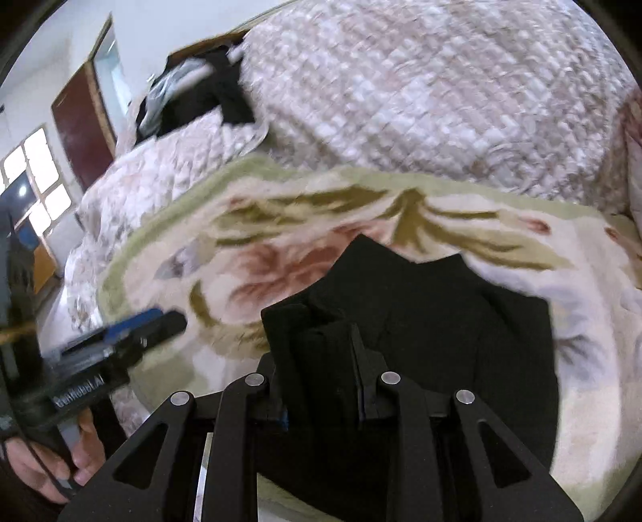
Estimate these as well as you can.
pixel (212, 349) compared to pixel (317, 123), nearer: pixel (212, 349)
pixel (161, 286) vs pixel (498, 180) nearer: pixel (161, 286)
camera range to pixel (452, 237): 10.6 inches
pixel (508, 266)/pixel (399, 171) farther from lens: pixel (399, 171)
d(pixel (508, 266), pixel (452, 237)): 3.2 inches
